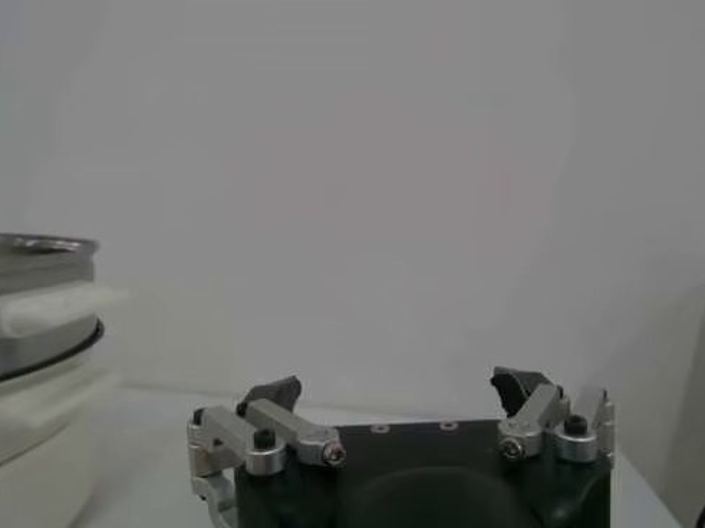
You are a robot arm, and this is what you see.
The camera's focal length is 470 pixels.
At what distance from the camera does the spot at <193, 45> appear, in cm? It's about 58.9 cm away.
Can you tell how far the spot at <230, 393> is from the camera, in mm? Estimated at 640 mm.
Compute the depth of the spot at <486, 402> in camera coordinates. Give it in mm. I'd estimate 582 mm.
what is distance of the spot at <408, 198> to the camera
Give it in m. 0.562 m from the camera.
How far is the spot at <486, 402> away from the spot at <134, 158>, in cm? Approximately 54.8 cm.
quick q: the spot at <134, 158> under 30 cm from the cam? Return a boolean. False
